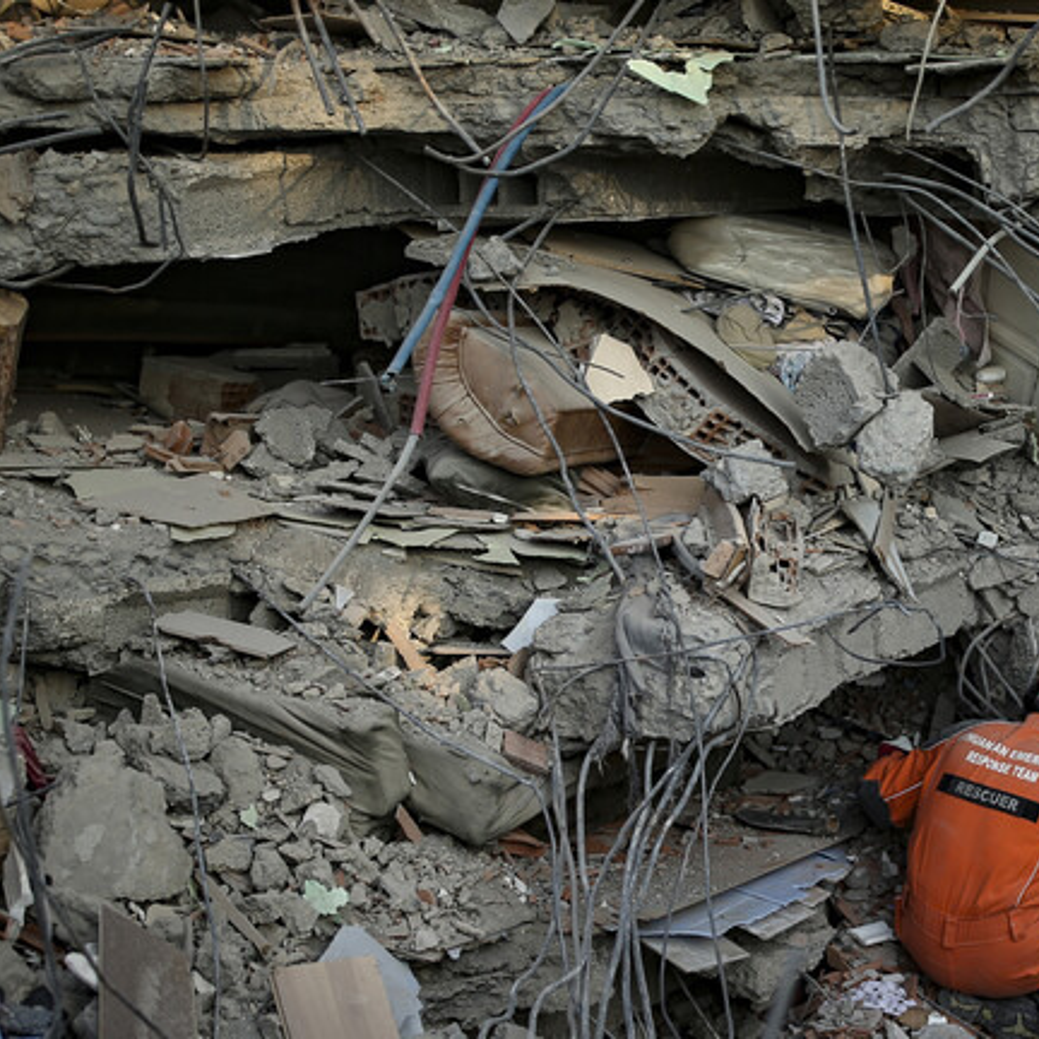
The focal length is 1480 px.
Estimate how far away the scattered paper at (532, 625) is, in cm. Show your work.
Opposite edges: (553, 597), (507, 652)
Actual span ≈ 30.2 cm
Span in pixels = √((553 - 507)² + (652 - 597)²) = 72 px
Depth = focal length × actual span / span in pixels = 1480 × 30.2 / 72 = 620.8 cm
